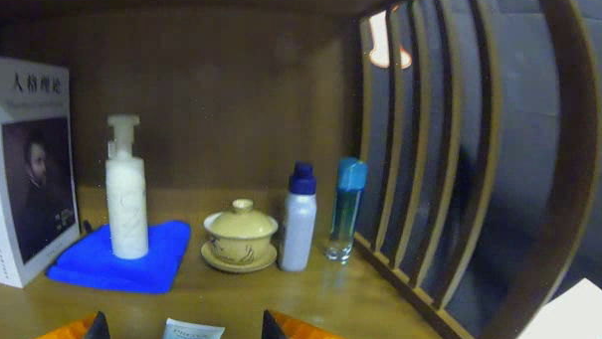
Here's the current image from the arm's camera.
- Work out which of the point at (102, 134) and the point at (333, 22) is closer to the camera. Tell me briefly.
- The point at (102, 134) sits closer.
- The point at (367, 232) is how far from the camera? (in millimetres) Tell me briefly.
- The depth is 439mm.
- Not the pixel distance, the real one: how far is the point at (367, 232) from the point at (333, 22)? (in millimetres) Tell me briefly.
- My estimate is 336mm.
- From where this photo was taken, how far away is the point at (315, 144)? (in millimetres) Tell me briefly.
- The point at (315, 144) sits about 463mm away.
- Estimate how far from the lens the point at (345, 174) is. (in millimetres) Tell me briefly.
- The camera is 385mm from the point at (345, 174).
